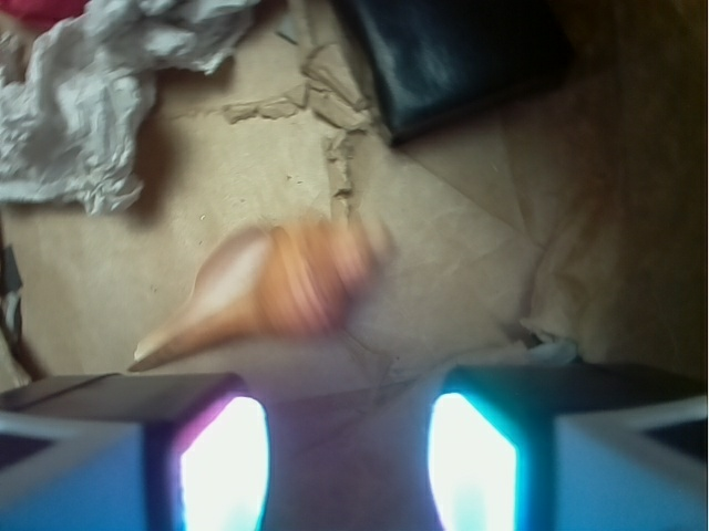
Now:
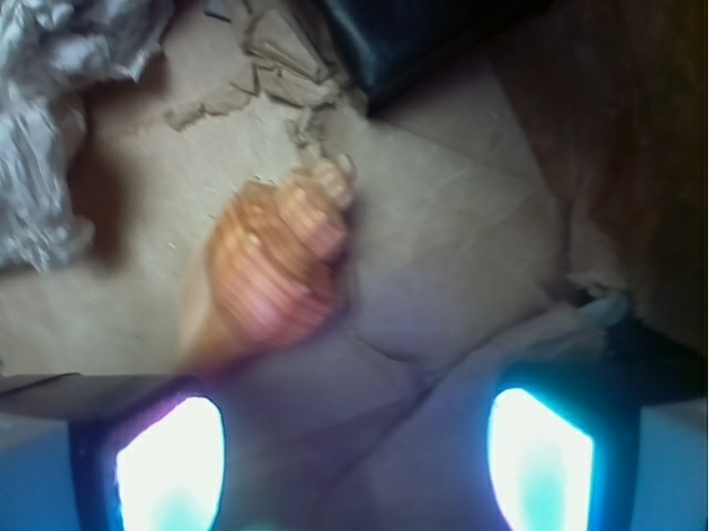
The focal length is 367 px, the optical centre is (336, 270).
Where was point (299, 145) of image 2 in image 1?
[330, 159]
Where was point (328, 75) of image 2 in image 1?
[366, 106]
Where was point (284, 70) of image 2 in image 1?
[331, 94]
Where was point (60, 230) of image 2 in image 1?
[117, 183]
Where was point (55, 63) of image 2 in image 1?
[147, 45]
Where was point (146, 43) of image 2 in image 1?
[223, 46]
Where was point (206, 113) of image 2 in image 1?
[258, 114]
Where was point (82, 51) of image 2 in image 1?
[173, 42]
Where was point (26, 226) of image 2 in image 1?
[90, 172]
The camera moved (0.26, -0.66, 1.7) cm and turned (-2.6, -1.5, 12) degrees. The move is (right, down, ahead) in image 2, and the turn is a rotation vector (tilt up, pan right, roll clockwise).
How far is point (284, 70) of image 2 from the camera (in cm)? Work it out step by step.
Match in image 1: (331, 94)
Lens distortion: small
With the camera's turn undone = (331, 94) rotated by (2.6, 1.5, -12) degrees = (301, 77)
Shift in x = 301 - 284 = 17 px
Pixels from centre = 301 - 336 = -35 px
Depth = (focal length * move right - pixels from centre * move ahead) / shift = (367 * 0.26 - (-35) * 1.7) / 17 = (95.42 - (-59.5)) / 17 = 154.92 / 17 = 9.1 cm
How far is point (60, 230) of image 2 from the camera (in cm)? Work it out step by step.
Match in image 1: (117, 183)
Lens distortion: too large to triangulate
Estimated depth: about 7.9 cm
